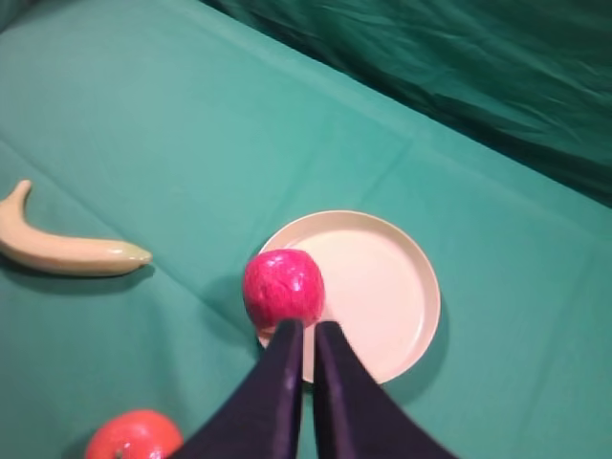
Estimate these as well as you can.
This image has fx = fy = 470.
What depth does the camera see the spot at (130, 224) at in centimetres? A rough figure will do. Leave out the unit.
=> 52
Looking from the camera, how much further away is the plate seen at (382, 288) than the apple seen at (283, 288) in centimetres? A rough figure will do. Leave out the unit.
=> 8
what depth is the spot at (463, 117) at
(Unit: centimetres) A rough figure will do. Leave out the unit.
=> 61
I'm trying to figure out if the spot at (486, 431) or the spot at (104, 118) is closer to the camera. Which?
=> spot at (486, 431)
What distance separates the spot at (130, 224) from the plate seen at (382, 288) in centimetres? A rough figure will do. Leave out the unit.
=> 28
